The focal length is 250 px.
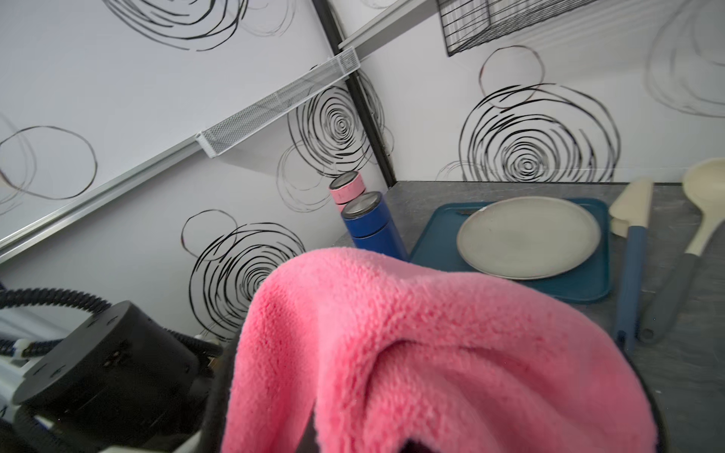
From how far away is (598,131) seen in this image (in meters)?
0.474

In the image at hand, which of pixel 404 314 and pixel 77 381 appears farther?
pixel 77 381

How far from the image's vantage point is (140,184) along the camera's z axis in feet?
1.724

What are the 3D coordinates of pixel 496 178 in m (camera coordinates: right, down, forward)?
(0.370, -0.115, 0.661)

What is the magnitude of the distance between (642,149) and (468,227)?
1.022 feet

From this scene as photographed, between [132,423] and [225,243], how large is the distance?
1.782 ft

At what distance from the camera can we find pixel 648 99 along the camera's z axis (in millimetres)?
409

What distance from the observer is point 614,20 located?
390 mm

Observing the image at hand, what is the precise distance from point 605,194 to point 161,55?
88.9cm

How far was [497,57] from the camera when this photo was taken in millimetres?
523

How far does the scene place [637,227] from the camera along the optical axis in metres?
0.342

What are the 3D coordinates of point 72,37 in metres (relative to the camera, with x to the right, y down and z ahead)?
(-0.502, -0.311, 0.449)

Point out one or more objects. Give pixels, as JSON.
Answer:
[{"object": "cloth", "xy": [431, 333]}]

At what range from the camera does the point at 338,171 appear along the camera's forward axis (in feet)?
2.678

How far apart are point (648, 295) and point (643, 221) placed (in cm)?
9.9

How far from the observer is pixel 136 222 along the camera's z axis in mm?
531

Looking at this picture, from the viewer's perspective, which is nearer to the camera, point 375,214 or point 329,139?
point 375,214

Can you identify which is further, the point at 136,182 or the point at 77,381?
the point at 136,182
